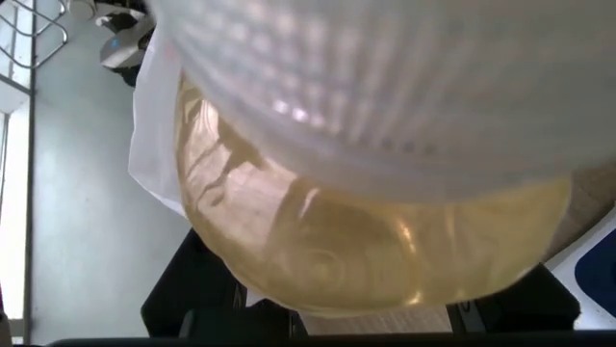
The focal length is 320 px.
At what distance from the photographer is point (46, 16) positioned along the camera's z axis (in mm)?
2384

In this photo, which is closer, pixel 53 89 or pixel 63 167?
pixel 63 167

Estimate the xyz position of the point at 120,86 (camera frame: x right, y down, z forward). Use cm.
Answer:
(-106.8, -50.1, 178.9)

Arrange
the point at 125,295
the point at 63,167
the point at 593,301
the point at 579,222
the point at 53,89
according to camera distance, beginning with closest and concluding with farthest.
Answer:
the point at 593,301
the point at 579,222
the point at 125,295
the point at 63,167
the point at 53,89

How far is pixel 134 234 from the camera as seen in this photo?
1.336 metres

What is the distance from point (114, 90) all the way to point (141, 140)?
1925 mm

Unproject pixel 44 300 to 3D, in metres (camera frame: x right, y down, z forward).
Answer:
(-1.133, 0.546, 1.347)

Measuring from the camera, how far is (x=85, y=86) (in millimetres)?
1925

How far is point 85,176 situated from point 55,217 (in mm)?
235

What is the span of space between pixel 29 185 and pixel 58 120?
0.421 metres

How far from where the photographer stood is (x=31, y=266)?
1.451 metres

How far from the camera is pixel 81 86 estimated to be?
1943 mm

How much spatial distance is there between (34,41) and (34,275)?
1888 mm

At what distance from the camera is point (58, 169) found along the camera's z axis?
1.690 meters

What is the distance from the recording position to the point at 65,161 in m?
1.695

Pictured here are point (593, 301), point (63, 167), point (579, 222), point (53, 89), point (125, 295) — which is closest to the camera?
point (593, 301)

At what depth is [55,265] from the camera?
1.410 meters

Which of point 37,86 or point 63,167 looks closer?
point 63,167

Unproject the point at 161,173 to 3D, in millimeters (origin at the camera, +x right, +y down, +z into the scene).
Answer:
(-100, 0, 214)

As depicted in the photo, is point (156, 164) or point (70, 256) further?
point (70, 256)

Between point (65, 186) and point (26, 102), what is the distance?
918 millimetres

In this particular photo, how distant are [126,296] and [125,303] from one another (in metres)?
0.025

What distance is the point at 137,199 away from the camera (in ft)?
4.612
